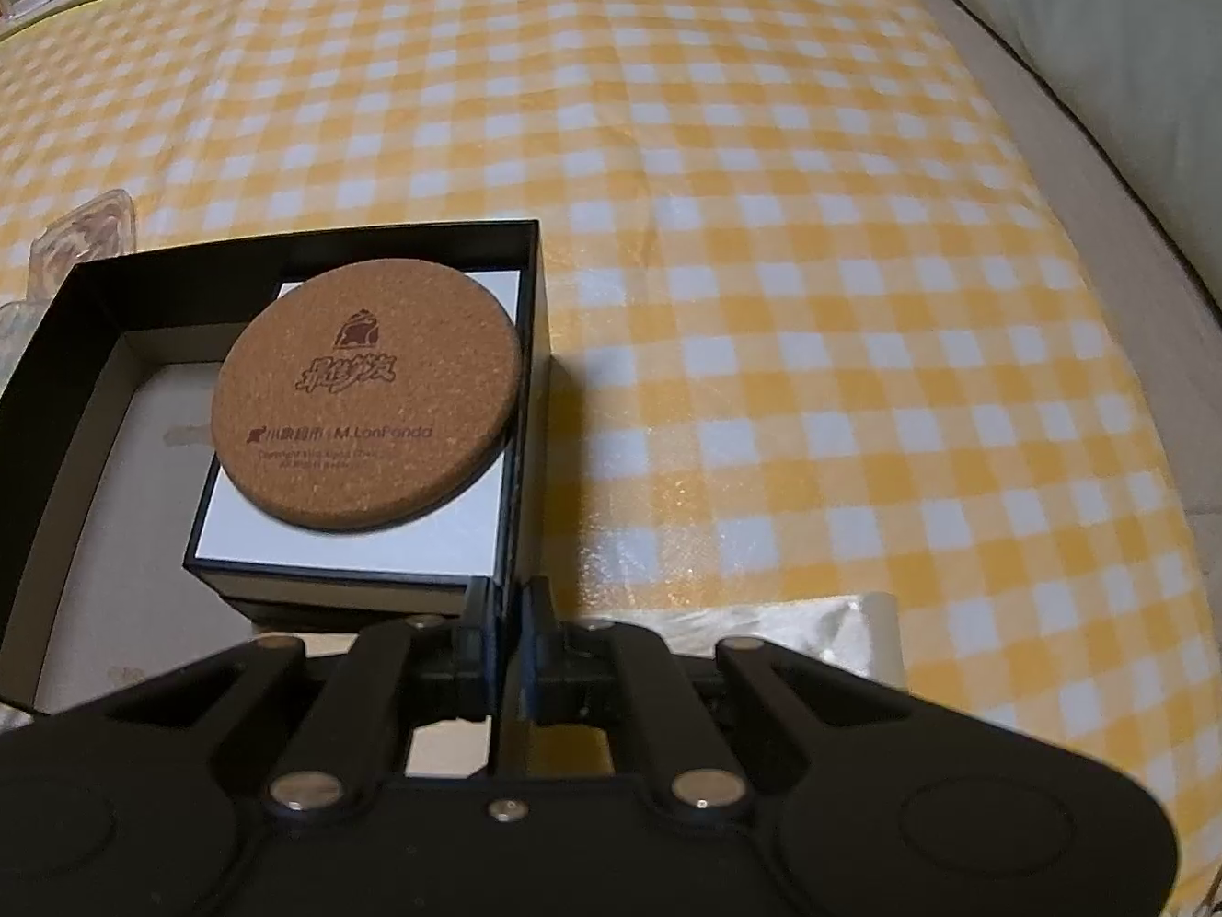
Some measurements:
Query: Pulling the black box at pixel (56, 597) toward the side edge of the photo it's closest to: left or right?
Result: left
Query: To hide the part of the black box at pixel (56, 597), which half of the photo should you cover, the right or left?
Result: left
